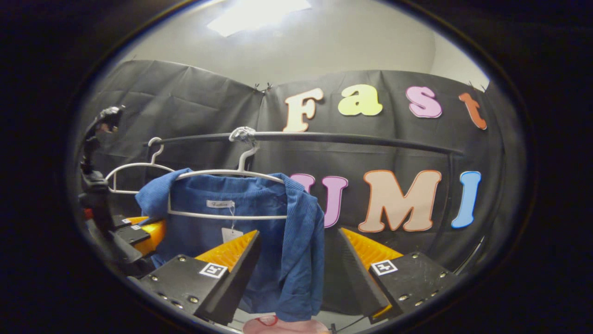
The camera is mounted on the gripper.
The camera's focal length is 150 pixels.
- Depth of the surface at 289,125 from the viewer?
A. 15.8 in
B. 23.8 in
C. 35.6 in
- C. 35.6 in
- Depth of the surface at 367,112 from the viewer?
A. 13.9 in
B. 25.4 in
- B. 25.4 in
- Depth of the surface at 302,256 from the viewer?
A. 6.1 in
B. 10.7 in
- B. 10.7 in
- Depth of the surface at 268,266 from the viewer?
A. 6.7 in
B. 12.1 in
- B. 12.1 in
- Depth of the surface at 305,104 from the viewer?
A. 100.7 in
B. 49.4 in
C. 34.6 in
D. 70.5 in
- C. 34.6 in
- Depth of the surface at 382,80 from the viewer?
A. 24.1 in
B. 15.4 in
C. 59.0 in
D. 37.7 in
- A. 24.1 in
